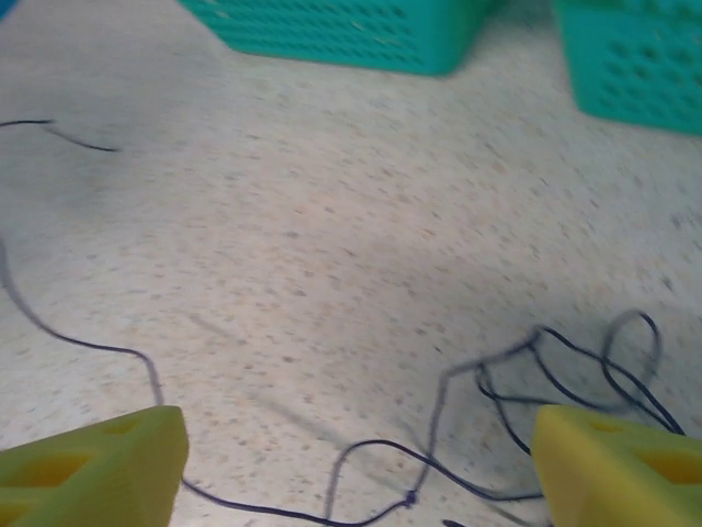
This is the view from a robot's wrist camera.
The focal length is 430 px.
**Question:** Find the offset of the teal basket at (422, 37) from the fingertip point, expressed in the gripper frame.
a) 3.6 cm left / 8.2 cm down / 19.5 cm forward b) 3.6 cm left / 8.2 cm up / 19.5 cm forward c) 3.6 cm right / 8.2 cm up / 19.5 cm forward d) 3.6 cm right / 8.2 cm down / 19.5 cm forward
**Answer:** c) 3.6 cm right / 8.2 cm up / 19.5 cm forward

**Question:** what sideways move puts the gripper in line with the small knot?
a) 2.3 cm left b) 2.3 cm right
**Answer:** b) 2.3 cm right

**Question:** Camera distance of the small knot?
a) 18.2 cm b) 3.9 cm c) 8.4 cm
**Answer:** a) 18.2 cm

